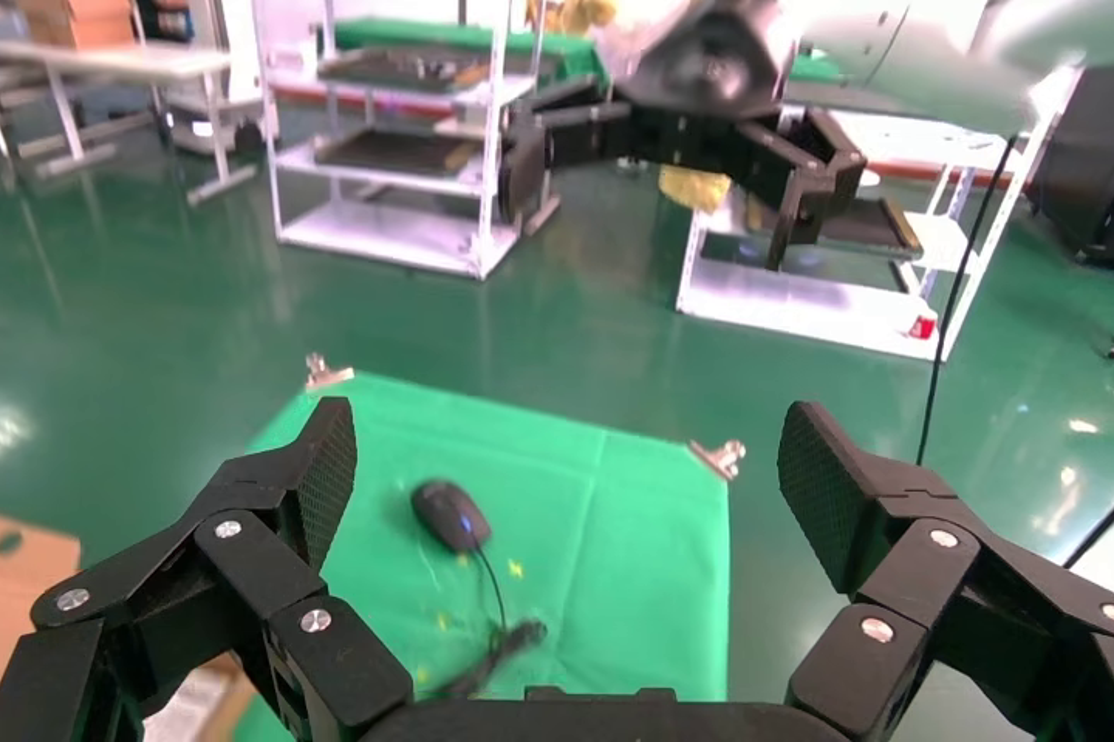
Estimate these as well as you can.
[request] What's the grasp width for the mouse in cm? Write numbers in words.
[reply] six centimetres
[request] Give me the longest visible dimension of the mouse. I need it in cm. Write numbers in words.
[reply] nine centimetres
